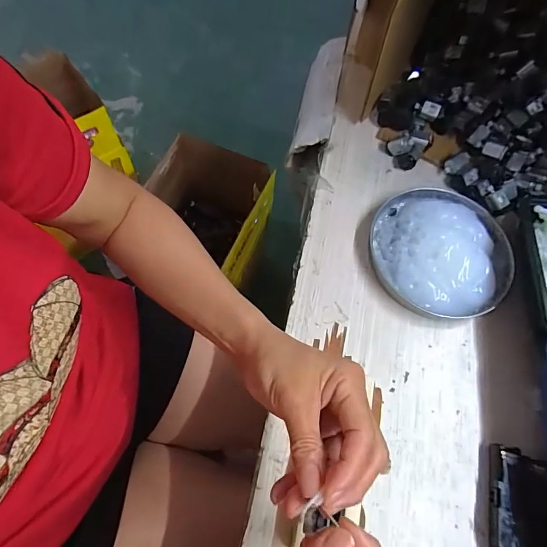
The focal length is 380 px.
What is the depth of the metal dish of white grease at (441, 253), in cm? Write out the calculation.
Edges: (369, 255), (513, 255)
True size: about 14.7 cm
Apparent size = 513 - 369 = 144 px
Distance from the camera = focal length * true size / apparent size = 380 * 14.7 / 144 = 38.8 cm
